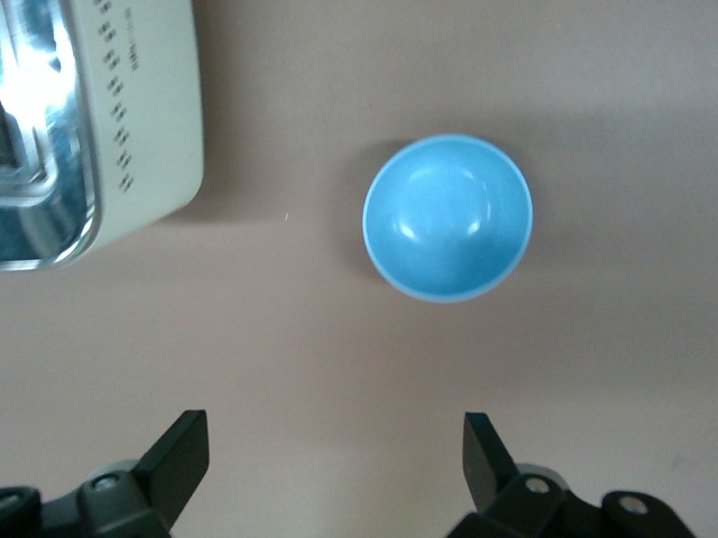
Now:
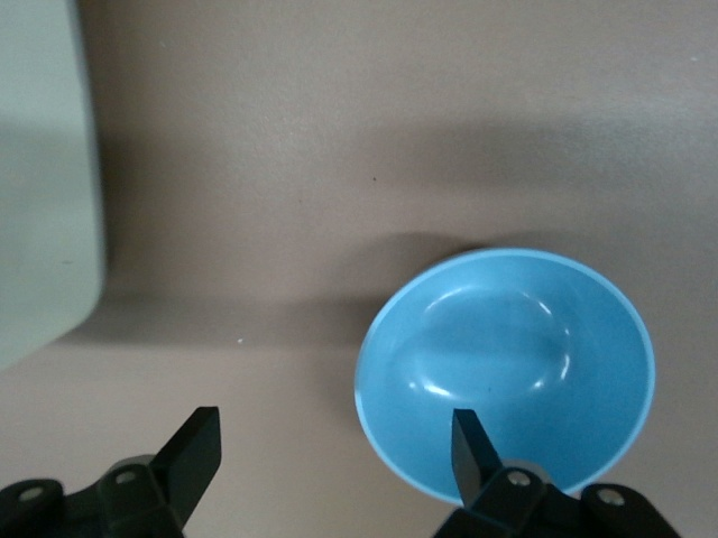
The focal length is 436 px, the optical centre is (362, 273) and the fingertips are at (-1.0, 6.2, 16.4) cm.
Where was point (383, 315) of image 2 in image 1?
[376, 182]
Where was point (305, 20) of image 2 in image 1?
[327, 7]
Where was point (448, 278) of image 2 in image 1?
[414, 159]
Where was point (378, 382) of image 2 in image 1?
[375, 226]
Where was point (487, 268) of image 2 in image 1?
[437, 150]
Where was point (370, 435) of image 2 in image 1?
[372, 255]
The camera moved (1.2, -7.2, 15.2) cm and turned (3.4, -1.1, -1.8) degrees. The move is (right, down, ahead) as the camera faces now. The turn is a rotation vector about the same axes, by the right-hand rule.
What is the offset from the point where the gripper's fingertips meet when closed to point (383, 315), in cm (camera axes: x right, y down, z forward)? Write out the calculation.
Match in image 1: (376, 182)
Lens distortion: small
Without the rotation = (376, 182) rotated by (-3.4, 1.1, 1.8) degrees = (387, 209)
Disparity in y = 209 − 315 = -106 px
Pixels from centre = 209 − 273 = -64 px
Depth = (focal length × move down − pixels from centre × move ahead) / disparity = (436 × (-7.2) − (-64) × 15.2) / (-106) = (-3139.2 − (-972.8)) / (-106) = -2166.4 / (-106) = 20.4 cm
Right of the camera = (x − centre x) × depth / focal length = (383 − 362) × 20.4 / 436 = 1.0 cm
Down from the camera = (y − centre y) × depth / focal length = (315 − 273) × 20.4 / 436 = 2.0 cm
From the fingertips = (right, down, depth) − fingertips = (1.0, 2.0, 20.4) − (-1.0, 6.2, 16.4) = (2.0, -4.2, 4.0) cm
Between the fingers? no
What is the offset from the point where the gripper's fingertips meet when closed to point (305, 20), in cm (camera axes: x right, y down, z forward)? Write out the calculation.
Match in image 1: (327, 7)
Lens distortion: small
Without the rotation = (327, 7) rotated by (-3.4, 1.1, 1.8) degrees = (344, 41)
Disparity in x = 344 − 305 = 39 px
Pixels from centre = 344 − 362 = -18 px
Depth = (focal length × move right − pixels from centre × move ahead) / disparity = (436 × 1.2 − (-18) × 15.2) / 39 = (523.2 − (-273.6)) / 39 = 796.8 / 39 = 20.4 cm
Right of the camera ≈ -2.7 cm
Down from the camera ≈ -12.0 cm
From the fingertips = (right, down, depth) − fingertips = (-2.7, -12.0, 20.4) − (-1.0, 6.2, 16.4) = (-1.7, -18.2, 4.0) cm
Between the fingers? no
